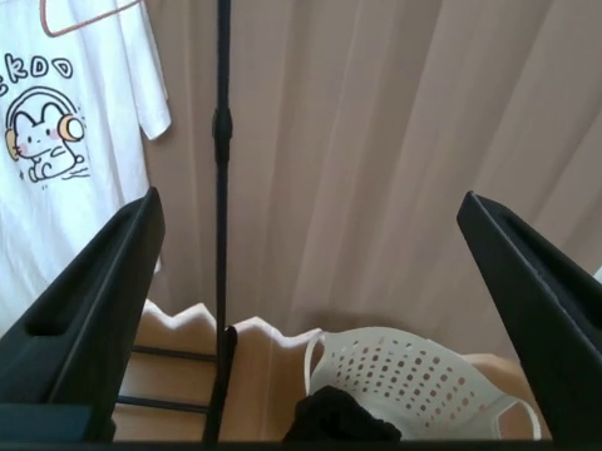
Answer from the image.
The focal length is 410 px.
How far away does the spot at pixel column 197, row 160 sit from the point where this was shot? I need it in centimeters.
Answer:
99.6 centimetres.
closest to cam between the spot at pixel column 514, row 40 and the spot at pixel column 353, row 375?
Answer:
The spot at pixel column 514, row 40.
How much distance lies between the spot at pixel column 514, row 40 and the spot at pixel column 40, row 264, point to point? I need it in centimeters.
Answer:
102.1 centimetres.
Next: the spot at pixel column 320, row 246 or the spot at pixel column 54, row 148, which is closer to the camera?
Answer:
The spot at pixel column 54, row 148.
The spot at pixel column 197, row 160 is how far from the spot at pixel column 320, row 246? I need it in centimeters.
Answer:
38.7 centimetres.
Estimate the camera's range to the spot at pixel column 40, row 264. I need it in centimeters.
Answer:
80.6 centimetres.
What's the depth of the spot at pixel column 348, row 375 in this frame? I need it in centimeters.
Answer:
107.7 centimetres.
